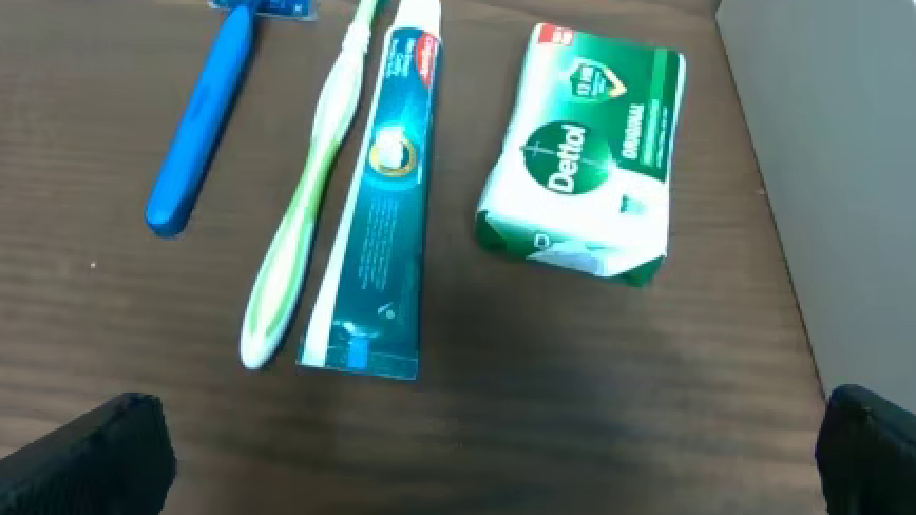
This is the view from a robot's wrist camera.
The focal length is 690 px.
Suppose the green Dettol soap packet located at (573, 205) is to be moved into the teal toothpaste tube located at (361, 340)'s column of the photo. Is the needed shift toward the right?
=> No
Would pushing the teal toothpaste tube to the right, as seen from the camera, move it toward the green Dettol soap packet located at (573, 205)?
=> Yes
